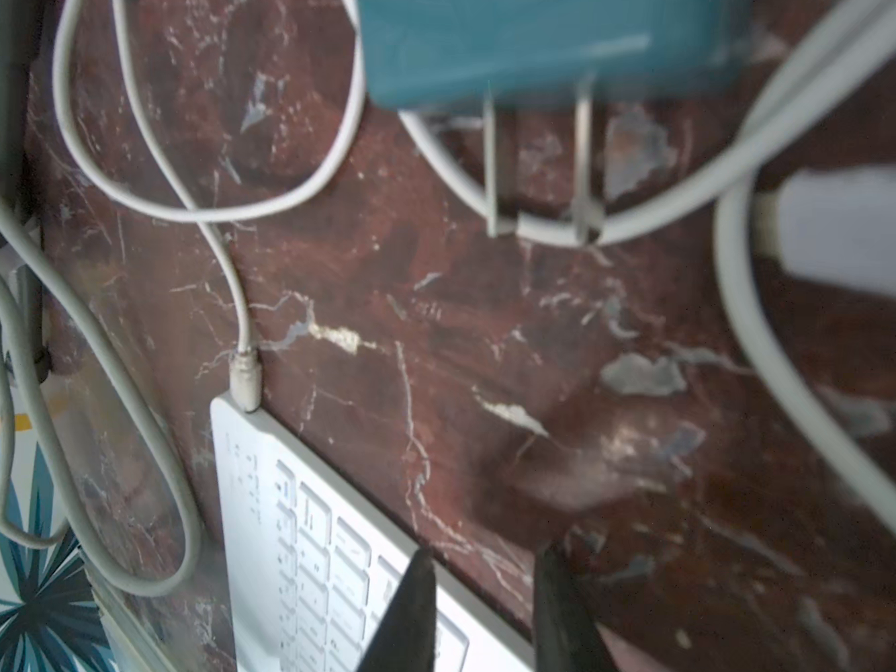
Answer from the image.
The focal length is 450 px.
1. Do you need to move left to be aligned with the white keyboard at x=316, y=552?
yep
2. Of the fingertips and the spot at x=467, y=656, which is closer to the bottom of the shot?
the spot at x=467, y=656
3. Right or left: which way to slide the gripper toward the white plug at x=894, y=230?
right
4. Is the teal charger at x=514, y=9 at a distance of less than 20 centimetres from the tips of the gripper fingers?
yep
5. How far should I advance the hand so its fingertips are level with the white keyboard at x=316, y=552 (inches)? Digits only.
1.4
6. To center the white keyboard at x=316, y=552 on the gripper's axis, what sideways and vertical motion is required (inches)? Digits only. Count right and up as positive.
(-2.1, -1.6)
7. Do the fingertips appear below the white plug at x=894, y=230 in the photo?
yep
